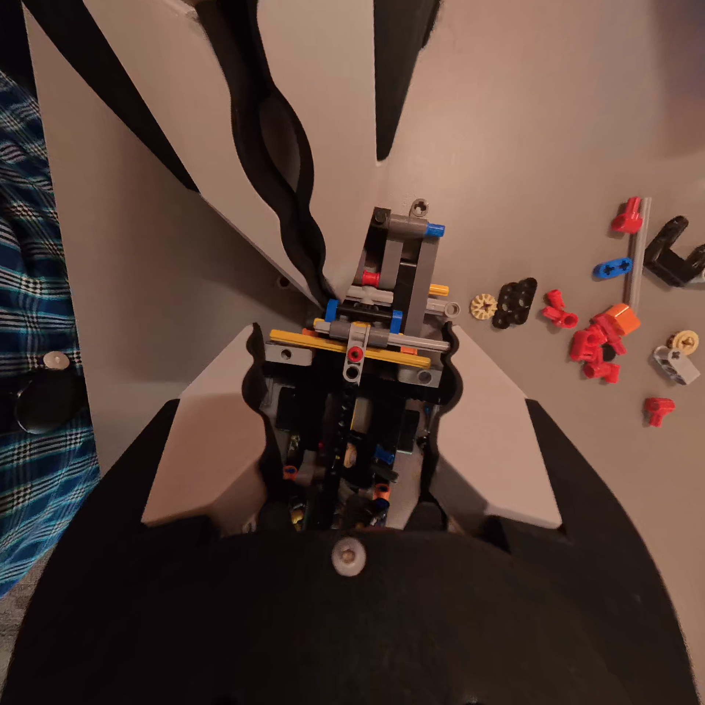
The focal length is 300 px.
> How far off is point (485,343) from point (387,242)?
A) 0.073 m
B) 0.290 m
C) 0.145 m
A) 0.073 m
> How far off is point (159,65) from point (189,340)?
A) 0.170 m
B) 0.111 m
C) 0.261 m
B) 0.111 m
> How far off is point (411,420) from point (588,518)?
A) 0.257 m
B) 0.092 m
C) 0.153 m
B) 0.092 m
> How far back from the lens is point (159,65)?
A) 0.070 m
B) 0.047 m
A) 0.070 m
